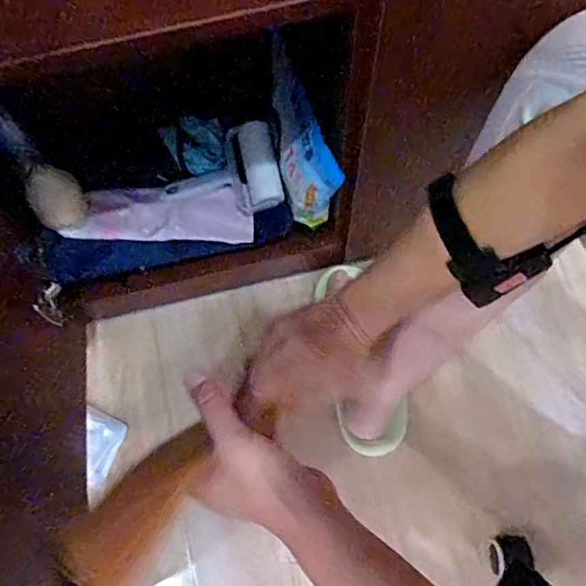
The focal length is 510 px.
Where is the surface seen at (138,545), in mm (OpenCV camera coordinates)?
(-200, 326, 662)

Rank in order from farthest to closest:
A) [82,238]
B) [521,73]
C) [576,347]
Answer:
[576,347] → [82,238] → [521,73]

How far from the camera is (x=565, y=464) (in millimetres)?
694

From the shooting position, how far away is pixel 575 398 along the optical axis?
2.340 ft

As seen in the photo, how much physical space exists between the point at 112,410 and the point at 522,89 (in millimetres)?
625

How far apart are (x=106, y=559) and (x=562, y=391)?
64.4cm

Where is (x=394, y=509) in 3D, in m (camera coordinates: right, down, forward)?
(0.134, 0.286, 0.677)

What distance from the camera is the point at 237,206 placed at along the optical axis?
0.685 meters

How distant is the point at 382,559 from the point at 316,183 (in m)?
0.388

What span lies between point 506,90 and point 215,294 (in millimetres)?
507

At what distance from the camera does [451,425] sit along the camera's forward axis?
0.717m

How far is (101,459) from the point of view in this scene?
2.234 ft

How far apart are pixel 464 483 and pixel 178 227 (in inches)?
20.25

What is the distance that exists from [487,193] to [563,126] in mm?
58

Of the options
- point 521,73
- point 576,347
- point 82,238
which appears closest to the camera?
point 521,73

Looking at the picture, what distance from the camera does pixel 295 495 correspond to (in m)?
0.327

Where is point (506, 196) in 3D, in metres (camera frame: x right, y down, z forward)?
(0.141, -0.064, 0.339)

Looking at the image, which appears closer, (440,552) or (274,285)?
(440,552)

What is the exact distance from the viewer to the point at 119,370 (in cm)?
73.6

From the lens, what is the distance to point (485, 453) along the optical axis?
0.706 m

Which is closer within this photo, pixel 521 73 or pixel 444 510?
pixel 521 73

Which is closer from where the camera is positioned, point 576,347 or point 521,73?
point 521,73

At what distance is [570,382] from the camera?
0.721 meters
